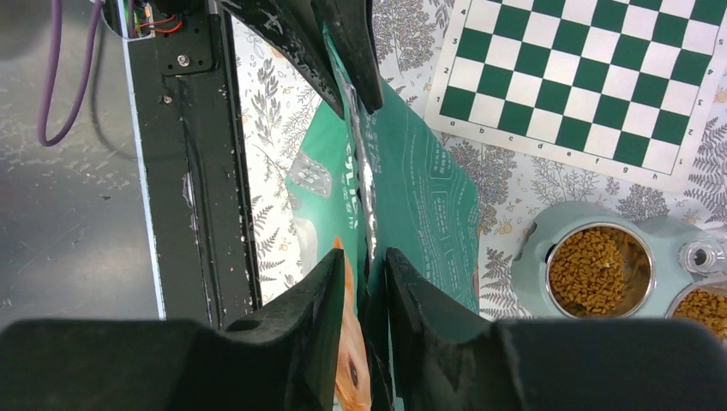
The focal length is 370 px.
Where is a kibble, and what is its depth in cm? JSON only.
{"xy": [586, 265], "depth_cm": 43.9}
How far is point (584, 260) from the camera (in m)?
0.44
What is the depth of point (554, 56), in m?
0.45
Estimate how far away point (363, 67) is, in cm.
11.5
